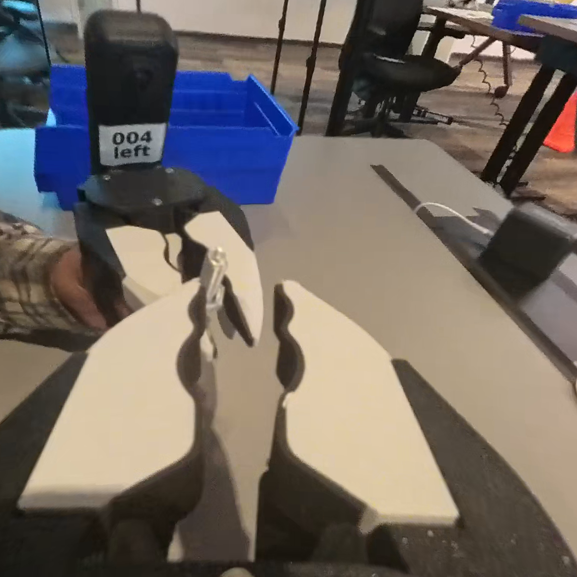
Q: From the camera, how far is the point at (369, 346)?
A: Approx. 100 mm.
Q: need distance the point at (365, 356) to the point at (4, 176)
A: Approx. 572 mm.
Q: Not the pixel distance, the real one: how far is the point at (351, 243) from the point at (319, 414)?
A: Approx. 444 mm.
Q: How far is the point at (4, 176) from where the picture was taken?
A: Approx. 490 mm.
